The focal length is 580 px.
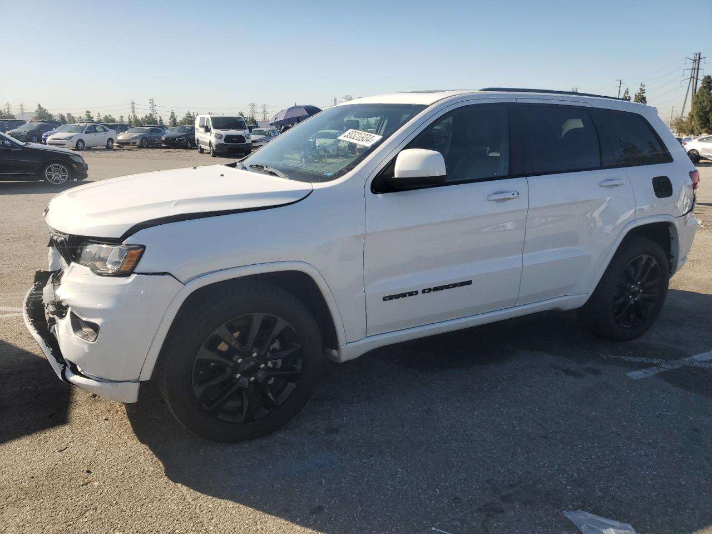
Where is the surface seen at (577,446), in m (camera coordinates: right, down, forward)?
(1.20, 0.97, 3.12)

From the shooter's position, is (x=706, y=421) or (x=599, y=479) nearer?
(x=599, y=479)

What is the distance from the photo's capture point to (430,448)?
3072 millimetres

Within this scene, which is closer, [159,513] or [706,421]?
[159,513]

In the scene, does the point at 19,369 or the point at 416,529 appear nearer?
the point at 416,529

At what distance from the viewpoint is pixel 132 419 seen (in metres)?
3.31

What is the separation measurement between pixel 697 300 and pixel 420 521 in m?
4.57

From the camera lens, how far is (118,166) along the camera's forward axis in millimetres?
21672

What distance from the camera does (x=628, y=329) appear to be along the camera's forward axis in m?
4.54

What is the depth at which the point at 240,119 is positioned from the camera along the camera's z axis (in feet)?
95.1

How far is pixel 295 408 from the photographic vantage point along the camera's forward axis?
3193 millimetres

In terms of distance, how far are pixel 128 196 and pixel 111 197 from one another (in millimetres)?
121

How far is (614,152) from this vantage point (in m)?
4.28

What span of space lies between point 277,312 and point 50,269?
1509 millimetres

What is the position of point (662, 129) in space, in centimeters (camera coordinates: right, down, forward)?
(246, -110, 463)

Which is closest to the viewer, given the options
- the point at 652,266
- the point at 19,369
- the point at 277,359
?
the point at 277,359

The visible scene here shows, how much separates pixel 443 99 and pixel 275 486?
245cm

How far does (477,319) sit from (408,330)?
537 mm

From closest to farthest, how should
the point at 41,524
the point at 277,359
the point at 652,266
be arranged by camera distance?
the point at 41,524 < the point at 277,359 < the point at 652,266

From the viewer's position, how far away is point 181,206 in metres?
2.84

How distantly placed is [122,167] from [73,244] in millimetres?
19913

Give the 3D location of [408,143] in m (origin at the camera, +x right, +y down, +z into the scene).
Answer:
(0.31, -0.72, 3.39)

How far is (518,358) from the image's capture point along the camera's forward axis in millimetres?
4281
